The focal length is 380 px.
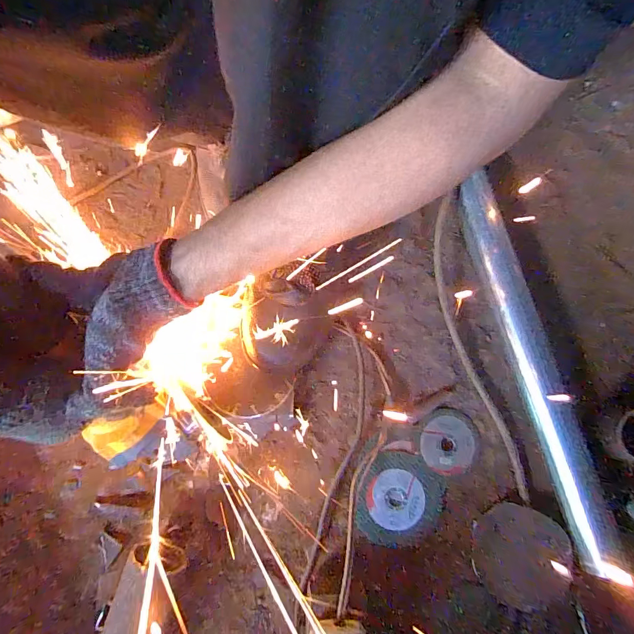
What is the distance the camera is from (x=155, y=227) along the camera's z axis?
0.500 m

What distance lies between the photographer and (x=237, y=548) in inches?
17.56

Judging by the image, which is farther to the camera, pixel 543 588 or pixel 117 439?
pixel 543 588

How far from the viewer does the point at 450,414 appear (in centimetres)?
46.5

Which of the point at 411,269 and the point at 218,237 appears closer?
the point at 218,237

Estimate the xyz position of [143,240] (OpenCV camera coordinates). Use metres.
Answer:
(-0.224, -0.098, 0.494)

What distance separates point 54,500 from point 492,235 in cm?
60.8

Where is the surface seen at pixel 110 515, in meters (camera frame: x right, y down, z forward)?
(-0.241, 0.231, 0.446)

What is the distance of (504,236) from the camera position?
0.465 m

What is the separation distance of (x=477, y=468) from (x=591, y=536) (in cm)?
13.4

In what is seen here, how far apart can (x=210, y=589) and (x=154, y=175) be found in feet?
1.689

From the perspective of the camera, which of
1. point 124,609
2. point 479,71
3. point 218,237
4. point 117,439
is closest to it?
point 479,71

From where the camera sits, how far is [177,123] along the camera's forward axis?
363 mm

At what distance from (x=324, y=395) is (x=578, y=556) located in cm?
33.8

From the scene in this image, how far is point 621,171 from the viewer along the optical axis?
0.354 meters

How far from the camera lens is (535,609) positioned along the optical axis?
16.73 inches

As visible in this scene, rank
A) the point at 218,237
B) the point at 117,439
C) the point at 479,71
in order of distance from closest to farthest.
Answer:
the point at 479,71, the point at 218,237, the point at 117,439

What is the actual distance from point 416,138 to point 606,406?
1.389 feet

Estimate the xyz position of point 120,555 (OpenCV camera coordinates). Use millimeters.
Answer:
(-223, 272, 436)

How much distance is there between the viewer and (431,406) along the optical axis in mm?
472

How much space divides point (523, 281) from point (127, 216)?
0.502 meters

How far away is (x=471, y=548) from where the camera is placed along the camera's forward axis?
448 millimetres

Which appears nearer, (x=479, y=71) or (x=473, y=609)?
(x=479, y=71)
